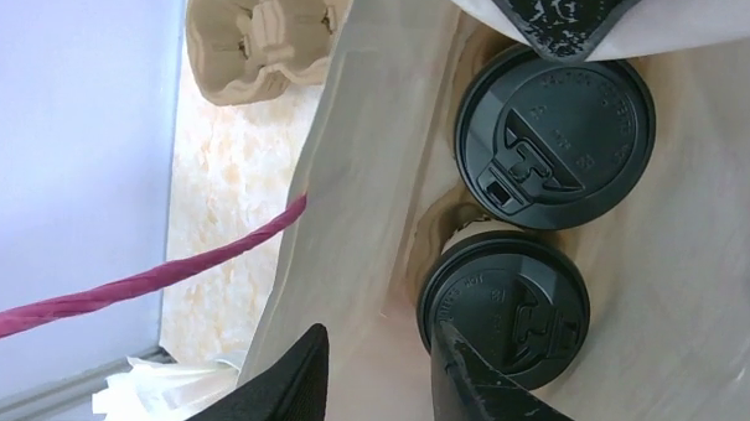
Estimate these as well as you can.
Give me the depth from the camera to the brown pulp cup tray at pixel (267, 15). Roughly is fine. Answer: 419 mm.
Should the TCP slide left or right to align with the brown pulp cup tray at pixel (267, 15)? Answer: Left.
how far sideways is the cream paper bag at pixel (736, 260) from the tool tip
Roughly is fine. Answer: 177 mm to the right.
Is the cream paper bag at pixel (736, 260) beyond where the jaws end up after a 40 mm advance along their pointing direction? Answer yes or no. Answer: Yes.
